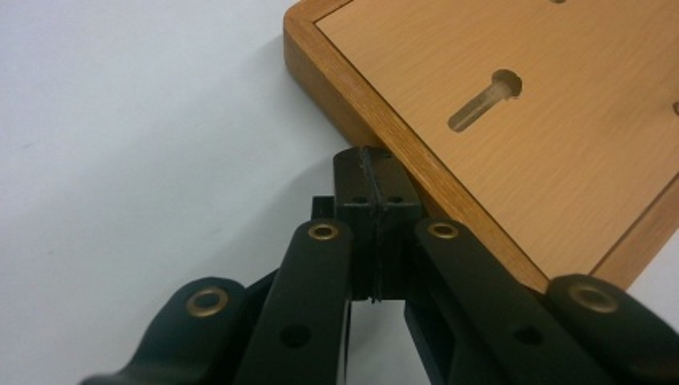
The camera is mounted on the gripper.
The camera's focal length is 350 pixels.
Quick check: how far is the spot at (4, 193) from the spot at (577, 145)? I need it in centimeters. Roughly 17.2 cm in a straight line.
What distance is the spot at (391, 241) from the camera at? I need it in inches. It's 3.1 in away.
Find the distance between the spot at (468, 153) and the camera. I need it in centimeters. It's roughly 10.2 cm from the lens.
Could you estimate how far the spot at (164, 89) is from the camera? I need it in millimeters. Depth: 117 mm.
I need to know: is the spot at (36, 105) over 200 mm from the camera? no
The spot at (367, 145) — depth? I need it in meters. It's roughly 0.099 m from the lens.
